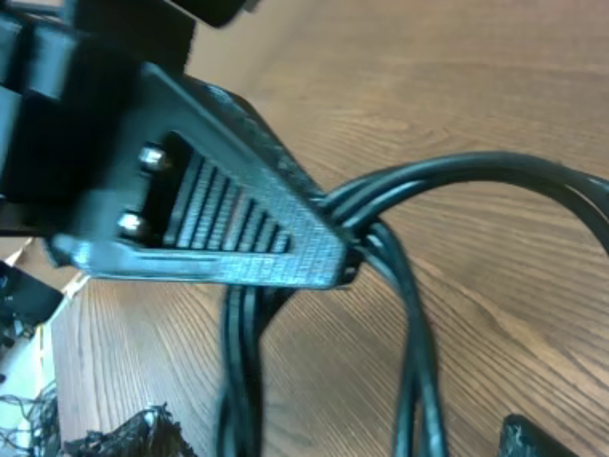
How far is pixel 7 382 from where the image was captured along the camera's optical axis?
3275mm

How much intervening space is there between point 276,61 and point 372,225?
843 mm

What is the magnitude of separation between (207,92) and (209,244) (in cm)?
4.7

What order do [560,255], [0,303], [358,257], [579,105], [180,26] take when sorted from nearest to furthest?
[358,257] → [180,26] → [560,255] → [579,105] → [0,303]

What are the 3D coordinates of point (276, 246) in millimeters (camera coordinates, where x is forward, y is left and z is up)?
(148, 8, -5)

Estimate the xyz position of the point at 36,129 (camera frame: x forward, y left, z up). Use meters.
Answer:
(0.144, 0.071, 0.026)

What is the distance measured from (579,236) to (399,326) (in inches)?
5.75

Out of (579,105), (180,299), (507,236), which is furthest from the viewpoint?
(180,299)

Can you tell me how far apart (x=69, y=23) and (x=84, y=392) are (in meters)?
0.64

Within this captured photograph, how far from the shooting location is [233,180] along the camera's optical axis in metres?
0.15

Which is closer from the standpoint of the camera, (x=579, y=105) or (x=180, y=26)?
(x=180, y=26)

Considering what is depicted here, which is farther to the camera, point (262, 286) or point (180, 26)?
point (180, 26)

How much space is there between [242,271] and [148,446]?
0.243 feet

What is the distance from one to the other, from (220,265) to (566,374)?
24.0 centimetres

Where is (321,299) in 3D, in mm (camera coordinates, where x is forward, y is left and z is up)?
(481, -16, -66)

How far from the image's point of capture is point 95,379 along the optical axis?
27.19 inches

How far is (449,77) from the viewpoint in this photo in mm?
552

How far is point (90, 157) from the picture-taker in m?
0.16

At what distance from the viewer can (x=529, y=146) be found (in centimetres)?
41.8

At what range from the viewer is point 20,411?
2912 millimetres

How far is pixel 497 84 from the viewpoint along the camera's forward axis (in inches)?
19.40

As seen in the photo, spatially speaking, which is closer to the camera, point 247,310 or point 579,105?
point 247,310

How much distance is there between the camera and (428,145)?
50.8 centimetres
